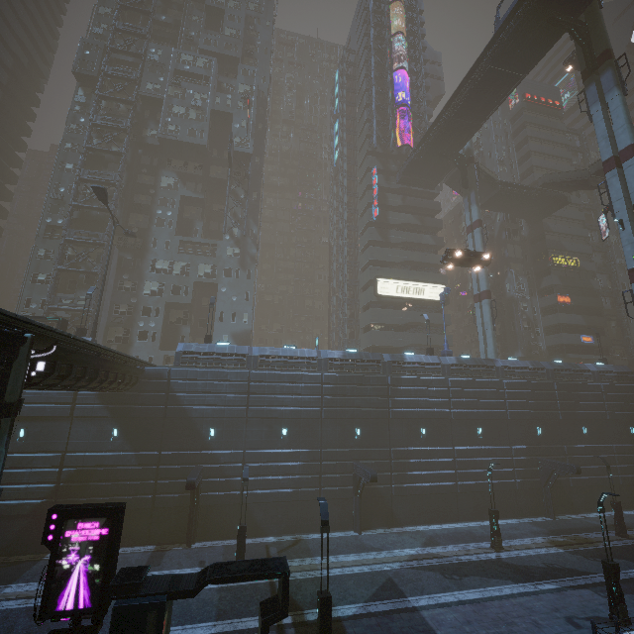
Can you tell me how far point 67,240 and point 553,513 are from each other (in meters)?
55.8

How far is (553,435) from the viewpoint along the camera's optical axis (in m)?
30.7

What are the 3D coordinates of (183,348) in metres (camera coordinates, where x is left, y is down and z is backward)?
(10.71, 2.51, -25.48)

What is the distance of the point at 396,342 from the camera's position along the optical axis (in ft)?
137

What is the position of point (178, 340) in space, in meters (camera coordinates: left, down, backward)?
(17.33, 2.92, -39.75)

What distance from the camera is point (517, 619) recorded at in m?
14.9

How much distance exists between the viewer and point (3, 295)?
63062 mm

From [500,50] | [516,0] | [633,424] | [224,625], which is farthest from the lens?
[633,424]

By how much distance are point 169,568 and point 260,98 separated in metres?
57.6

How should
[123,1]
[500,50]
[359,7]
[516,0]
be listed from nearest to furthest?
[516,0], [500,50], [123,1], [359,7]

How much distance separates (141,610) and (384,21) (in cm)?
7480

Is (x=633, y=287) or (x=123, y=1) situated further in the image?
(x=123, y=1)

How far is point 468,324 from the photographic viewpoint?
186 ft

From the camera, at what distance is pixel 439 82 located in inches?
2410

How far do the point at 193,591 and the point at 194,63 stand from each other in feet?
190

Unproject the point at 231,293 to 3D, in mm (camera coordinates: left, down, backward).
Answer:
(11117, -3020, -41125)

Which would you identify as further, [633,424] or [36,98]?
[36,98]

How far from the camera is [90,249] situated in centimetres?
3612

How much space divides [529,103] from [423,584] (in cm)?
7293

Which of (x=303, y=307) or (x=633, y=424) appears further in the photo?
(x=303, y=307)

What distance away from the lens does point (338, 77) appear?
59.9m

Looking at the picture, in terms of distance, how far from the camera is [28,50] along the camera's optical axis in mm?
50031

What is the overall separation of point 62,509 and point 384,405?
2203 centimetres
